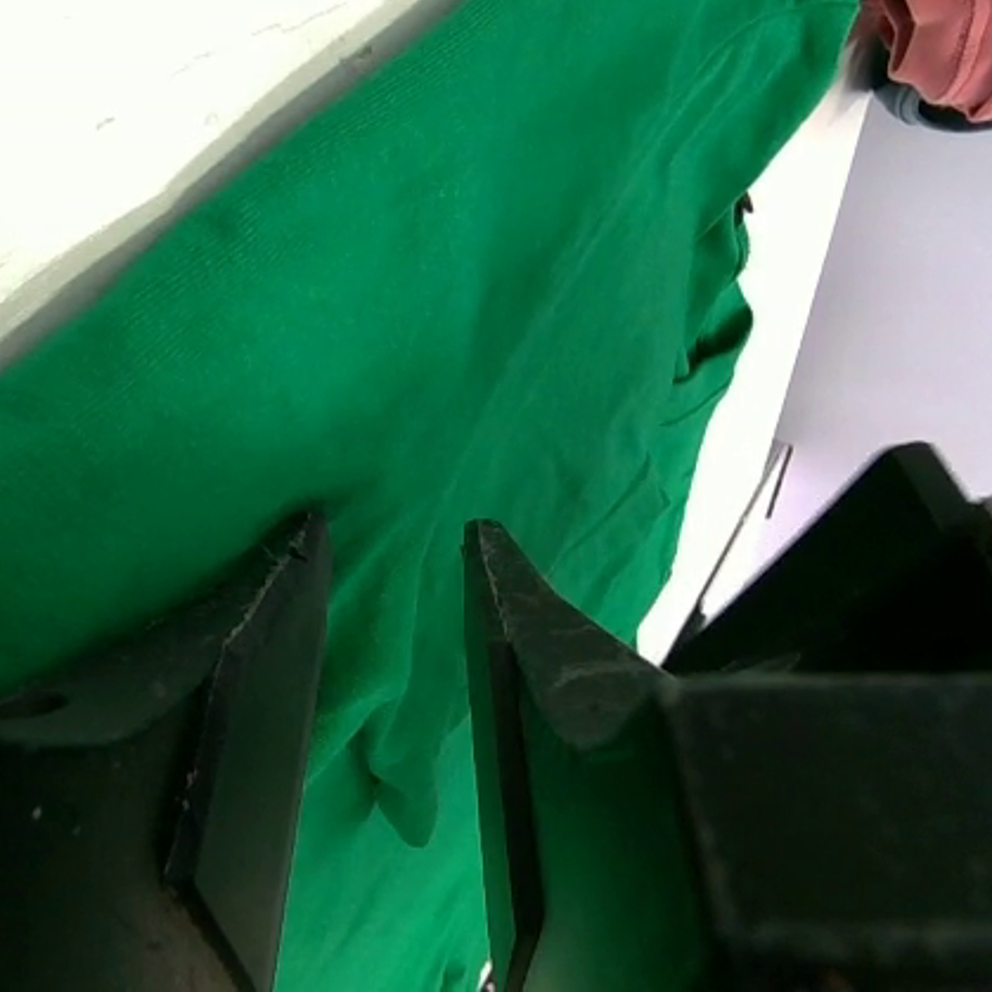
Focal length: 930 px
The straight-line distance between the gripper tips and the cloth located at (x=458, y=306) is 4.2 centimetres.
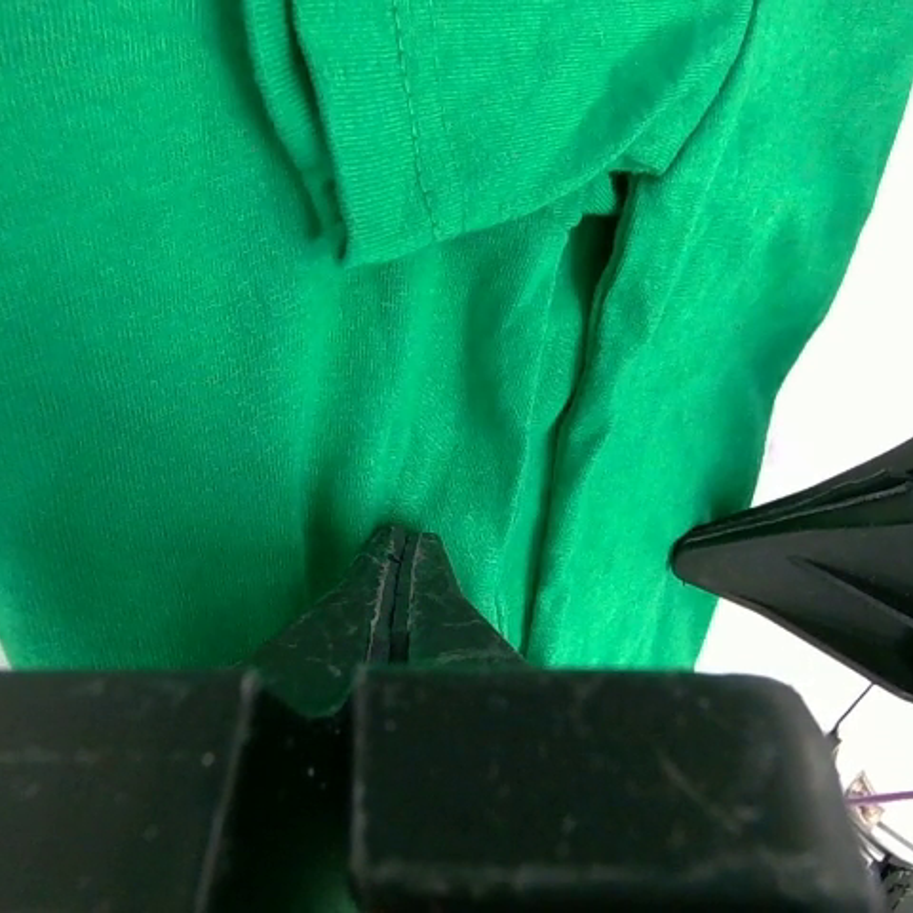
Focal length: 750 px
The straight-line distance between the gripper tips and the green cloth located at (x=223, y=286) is 6.5 centimetres.
